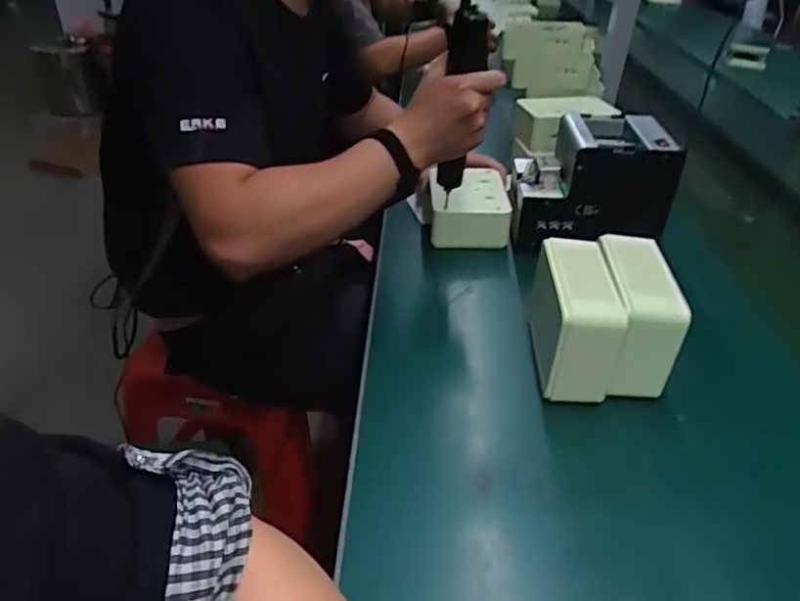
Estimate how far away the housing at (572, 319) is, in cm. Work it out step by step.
Edge pixels: (578, 240), (578, 402)
Actual span ≈ 16.1 cm
Span in pixels = 402 - 240 = 162 px
Focal length ≈ 580 px
Distance = focal length × actual span / span in pixels = 580 × 16.1 / 162 = 57.6 cm
